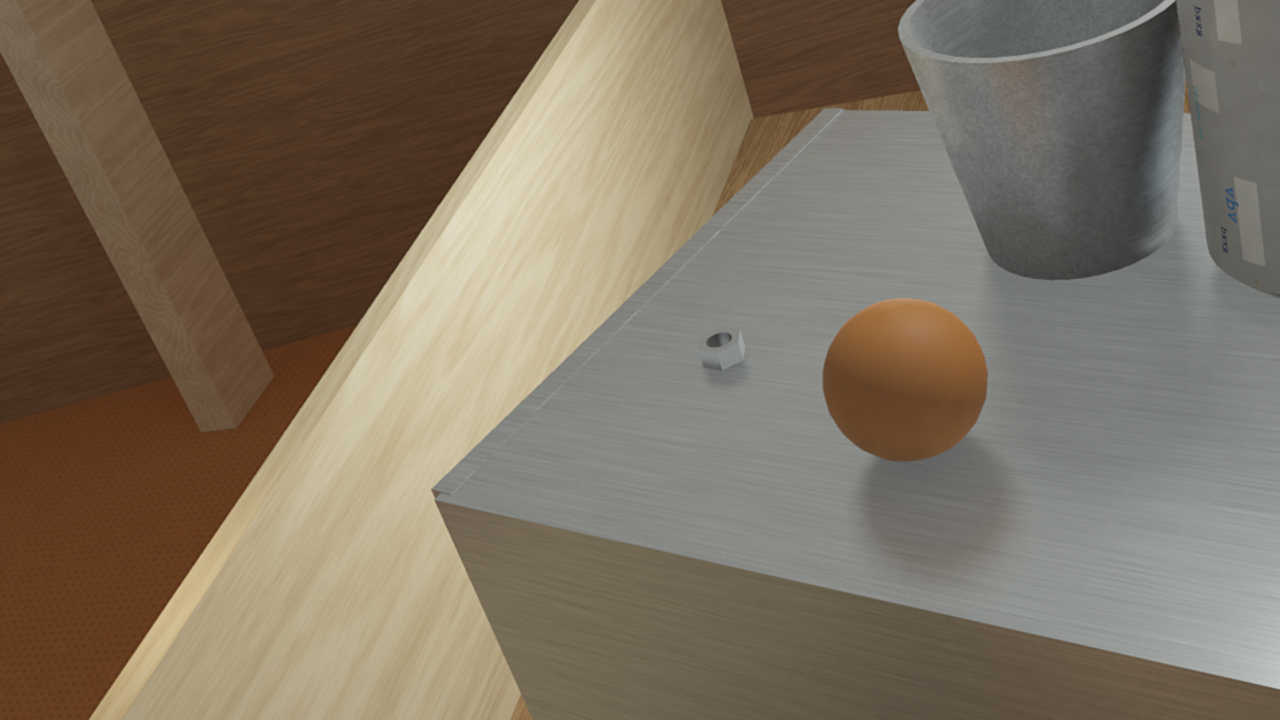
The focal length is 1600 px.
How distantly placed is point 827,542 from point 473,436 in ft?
2.554

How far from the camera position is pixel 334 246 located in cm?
342.6

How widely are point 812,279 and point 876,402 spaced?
126mm

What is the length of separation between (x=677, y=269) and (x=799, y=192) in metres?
0.058

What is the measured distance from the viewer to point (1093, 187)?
17.90 inches

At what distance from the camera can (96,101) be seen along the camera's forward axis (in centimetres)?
298.0

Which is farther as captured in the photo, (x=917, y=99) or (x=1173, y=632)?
(x=917, y=99)

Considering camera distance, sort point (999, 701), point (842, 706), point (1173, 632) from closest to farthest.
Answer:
point (1173, 632) → point (999, 701) → point (842, 706)

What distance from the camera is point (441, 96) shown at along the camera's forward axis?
10.692 ft

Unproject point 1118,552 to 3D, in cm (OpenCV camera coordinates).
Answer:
(11.2, 4.5, 37.4)

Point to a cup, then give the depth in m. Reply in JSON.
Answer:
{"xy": [1057, 124], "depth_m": 0.441}

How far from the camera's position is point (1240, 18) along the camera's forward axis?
0.393 meters

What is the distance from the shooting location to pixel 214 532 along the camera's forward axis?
2970 mm

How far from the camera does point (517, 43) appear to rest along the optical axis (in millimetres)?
3206

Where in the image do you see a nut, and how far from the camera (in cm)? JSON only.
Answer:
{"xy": [721, 348], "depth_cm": 48.9}

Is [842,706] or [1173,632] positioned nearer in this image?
[1173,632]

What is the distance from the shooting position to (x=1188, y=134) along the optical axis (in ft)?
1.741

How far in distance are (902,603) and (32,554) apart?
300.0 cm

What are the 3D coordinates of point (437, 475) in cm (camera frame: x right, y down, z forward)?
(-14.0, 8.0, 111.0)
